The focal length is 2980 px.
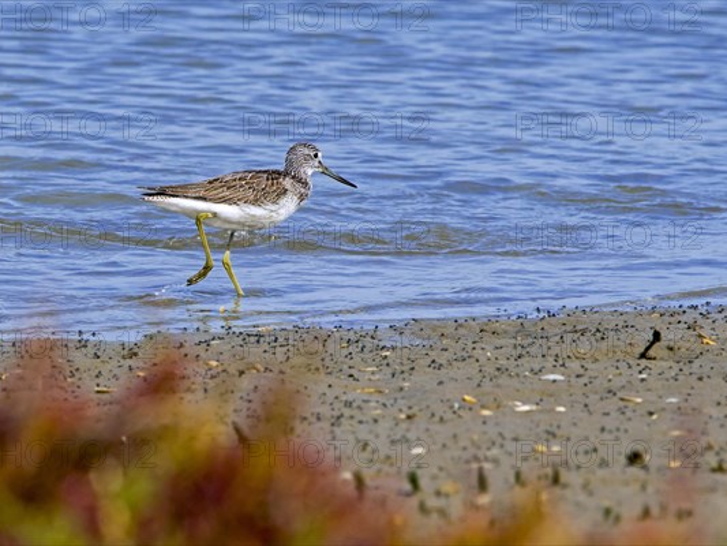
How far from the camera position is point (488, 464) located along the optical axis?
11810mm

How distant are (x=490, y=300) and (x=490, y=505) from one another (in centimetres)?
1047

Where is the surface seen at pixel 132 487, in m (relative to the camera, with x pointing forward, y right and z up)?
(6.94, -0.54, -0.50)

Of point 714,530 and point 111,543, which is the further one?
point 714,530

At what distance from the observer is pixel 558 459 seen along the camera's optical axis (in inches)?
473

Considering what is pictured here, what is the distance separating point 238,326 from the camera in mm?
19129

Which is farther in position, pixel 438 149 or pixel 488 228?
pixel 438 149

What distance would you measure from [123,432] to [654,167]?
77.7 feet

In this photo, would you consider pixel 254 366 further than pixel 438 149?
No

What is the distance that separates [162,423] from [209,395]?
5.97 metres

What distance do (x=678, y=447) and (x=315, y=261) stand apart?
463 inches

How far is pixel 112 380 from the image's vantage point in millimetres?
15178

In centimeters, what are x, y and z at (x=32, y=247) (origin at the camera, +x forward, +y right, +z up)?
(2436, -271, 21)

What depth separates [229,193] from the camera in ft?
74.2

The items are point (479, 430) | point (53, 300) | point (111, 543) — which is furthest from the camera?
point (53, 300)

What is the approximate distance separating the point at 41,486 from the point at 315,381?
7622mm

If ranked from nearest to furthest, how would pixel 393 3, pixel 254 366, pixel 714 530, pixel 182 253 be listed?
pixel 714 530 → pixel 254 366 → pixel 182 253 → pixel 393 3

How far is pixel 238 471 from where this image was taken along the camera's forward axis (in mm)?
7068

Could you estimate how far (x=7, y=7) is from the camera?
146ft

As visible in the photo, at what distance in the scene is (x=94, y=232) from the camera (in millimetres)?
25510

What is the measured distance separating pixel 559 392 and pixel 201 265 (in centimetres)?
979

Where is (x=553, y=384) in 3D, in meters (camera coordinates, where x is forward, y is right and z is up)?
(14.57, 0.93, -0.54)

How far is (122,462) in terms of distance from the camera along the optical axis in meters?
7.58
